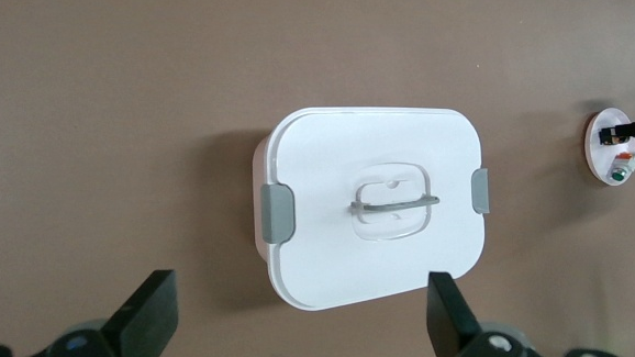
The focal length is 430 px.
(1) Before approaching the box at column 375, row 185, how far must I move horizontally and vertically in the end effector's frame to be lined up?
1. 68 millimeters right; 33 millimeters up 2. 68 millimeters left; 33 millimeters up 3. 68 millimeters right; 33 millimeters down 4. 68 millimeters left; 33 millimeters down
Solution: 3.
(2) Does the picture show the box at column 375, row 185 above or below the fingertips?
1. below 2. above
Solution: 2.
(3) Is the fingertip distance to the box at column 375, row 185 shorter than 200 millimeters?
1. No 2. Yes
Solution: 1.
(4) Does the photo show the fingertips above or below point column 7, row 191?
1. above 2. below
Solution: 2.
